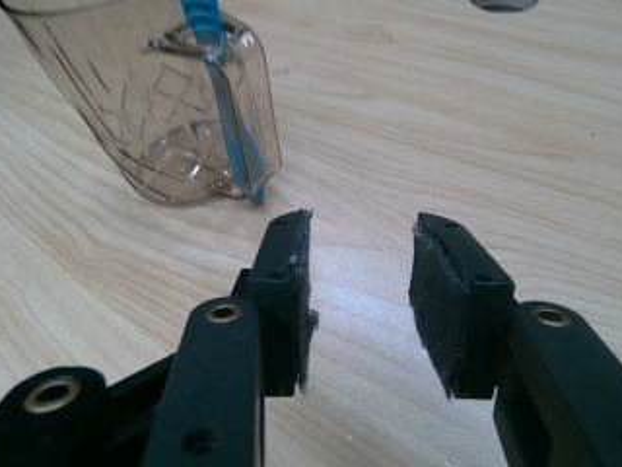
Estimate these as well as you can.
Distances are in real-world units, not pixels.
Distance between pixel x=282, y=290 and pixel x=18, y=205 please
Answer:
22.5 cm
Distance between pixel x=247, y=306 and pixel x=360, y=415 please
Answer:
9.4 cm
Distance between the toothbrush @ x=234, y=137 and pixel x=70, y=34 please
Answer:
6.3 cm
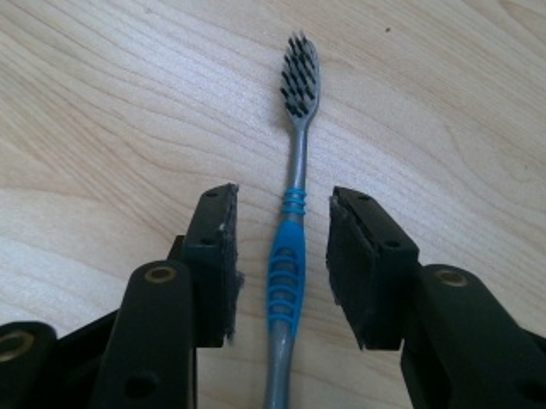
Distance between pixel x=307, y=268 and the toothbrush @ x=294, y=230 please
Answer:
2.2 cm
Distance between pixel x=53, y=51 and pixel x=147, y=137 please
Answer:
4.9 cm
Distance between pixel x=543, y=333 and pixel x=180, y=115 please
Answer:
16.1 cm
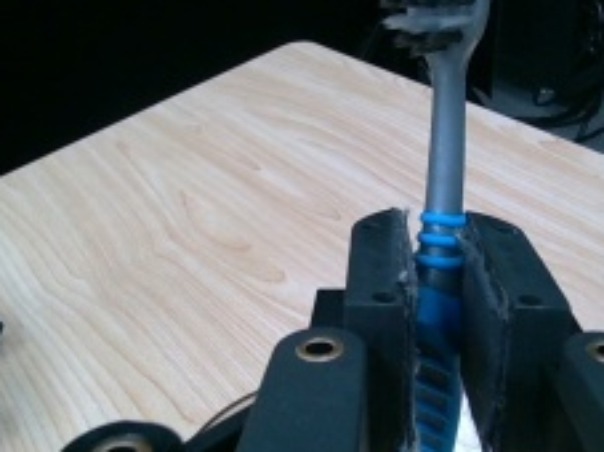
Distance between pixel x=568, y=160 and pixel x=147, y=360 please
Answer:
31.5 cm
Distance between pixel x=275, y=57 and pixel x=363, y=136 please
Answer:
20.1 cm
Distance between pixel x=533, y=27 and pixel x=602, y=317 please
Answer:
144.5 cm
